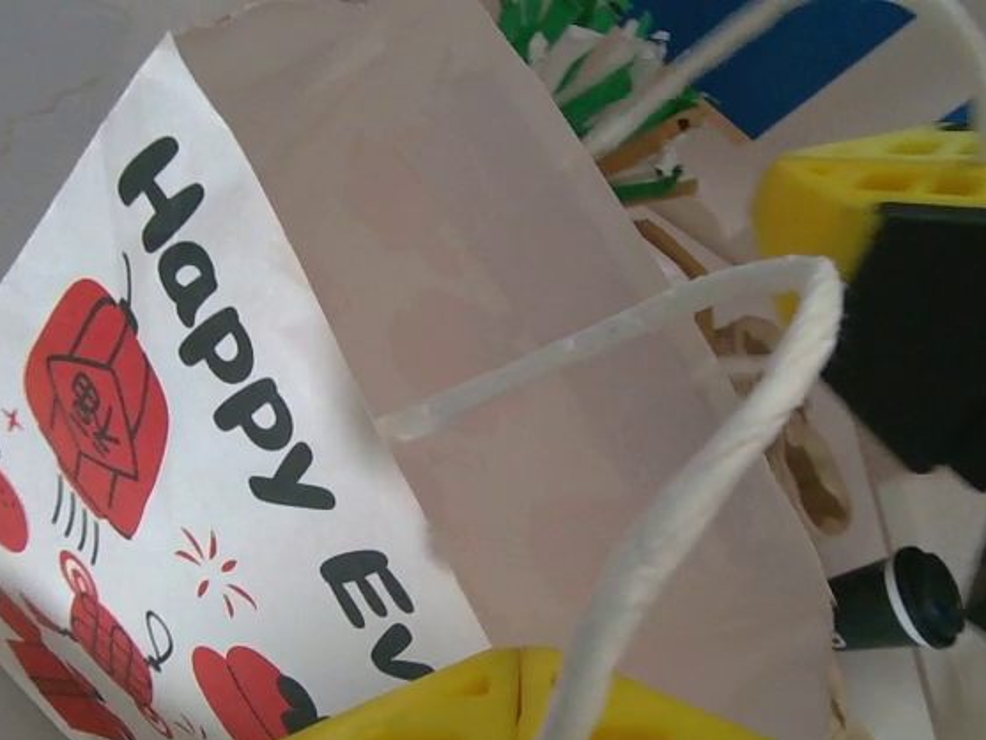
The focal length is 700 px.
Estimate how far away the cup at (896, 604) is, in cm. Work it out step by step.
True span ≈ 7.6 cm
Edges: (895, 555), (897, 645)
Span in the image = √((897 - 895)² + (645 - 555)²) = 90 px
Depth = focal length × true span / span in the image = 700 × 7.6 / 90 = 59.1 cm
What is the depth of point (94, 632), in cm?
18.2
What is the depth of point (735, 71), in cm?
64.8
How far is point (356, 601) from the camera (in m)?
0.123
